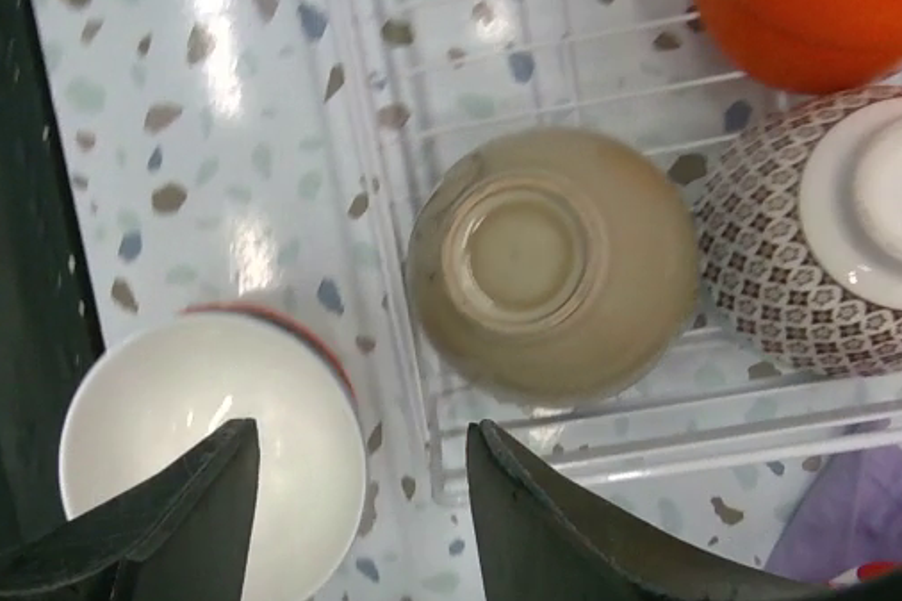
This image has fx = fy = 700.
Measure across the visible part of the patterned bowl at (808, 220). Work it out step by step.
Physical span ≈ 10.0 cm
Opposite edges: (808, 102), (808, 368)
Span in the image = 368 − 102 = 266 px
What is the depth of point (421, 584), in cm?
37.9
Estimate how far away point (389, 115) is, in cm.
34.5
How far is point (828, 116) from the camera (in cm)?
24.7
